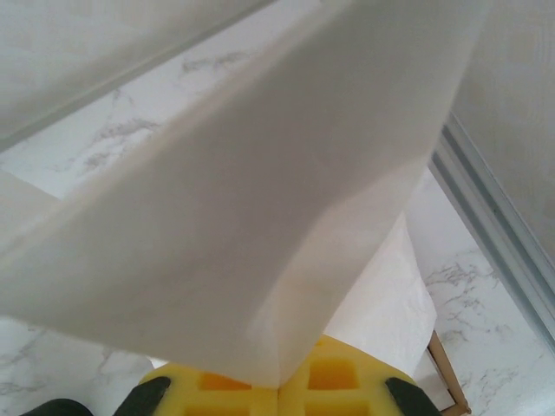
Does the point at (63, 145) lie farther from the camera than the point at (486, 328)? yes
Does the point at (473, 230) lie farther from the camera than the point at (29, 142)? no
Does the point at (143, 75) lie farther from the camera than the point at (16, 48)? yes
